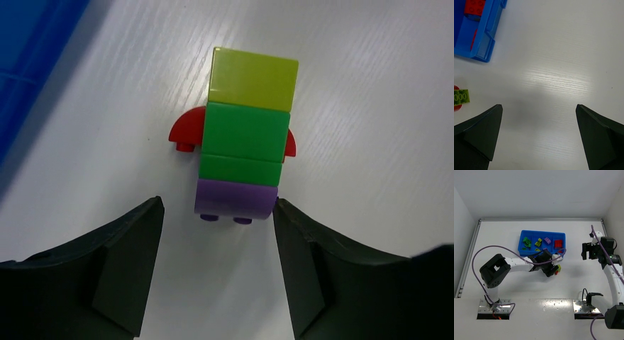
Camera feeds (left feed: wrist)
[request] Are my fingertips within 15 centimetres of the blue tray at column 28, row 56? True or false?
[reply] True
